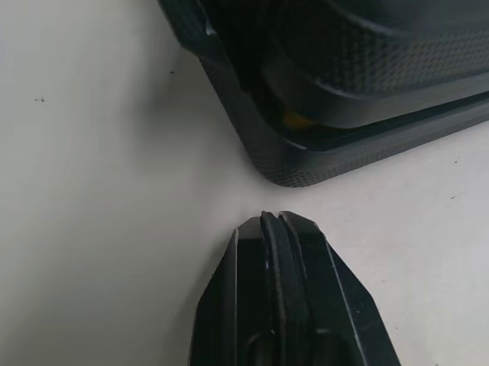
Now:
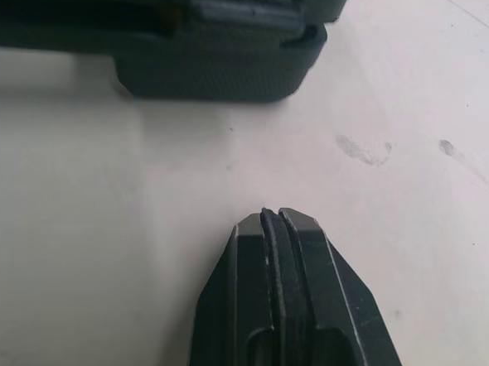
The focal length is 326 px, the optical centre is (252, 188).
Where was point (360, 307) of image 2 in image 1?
on the gripper
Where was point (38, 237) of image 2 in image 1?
[311, 191]
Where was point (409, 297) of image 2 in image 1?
out of view
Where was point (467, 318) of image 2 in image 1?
out of view
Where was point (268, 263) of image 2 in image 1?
on the gripper
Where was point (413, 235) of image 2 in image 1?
out of view
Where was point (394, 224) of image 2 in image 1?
out of view
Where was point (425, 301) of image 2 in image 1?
out of view
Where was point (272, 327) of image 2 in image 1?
on the gripper
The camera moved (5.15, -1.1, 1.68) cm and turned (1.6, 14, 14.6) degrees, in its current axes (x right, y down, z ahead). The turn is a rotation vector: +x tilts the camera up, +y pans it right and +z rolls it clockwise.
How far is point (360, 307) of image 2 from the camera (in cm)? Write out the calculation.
Same point in image 1: it moves with the camera, so can't triangulate
Depth by eye ≈ 6.2 cm
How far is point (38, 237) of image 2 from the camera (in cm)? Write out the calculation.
Same point in image 1: (311, 191)
Lens distortion: small
Without the rotation = (311, 191) rotated by (-1.6, -14, -14.6) degrees = (232, 195)
Parallax in x = 232 - 38 = 194 px
Pixels from centre = 232 - 252 = -20 px
Depth = (focal length × move right - pixels from centre × move ahead) / parallax = (326 × 5.15 - (-20) × 1.68) / 194 = (1678.9 - (-33.6)) / 194 = 1712.5 / 194 = 8.8 cm
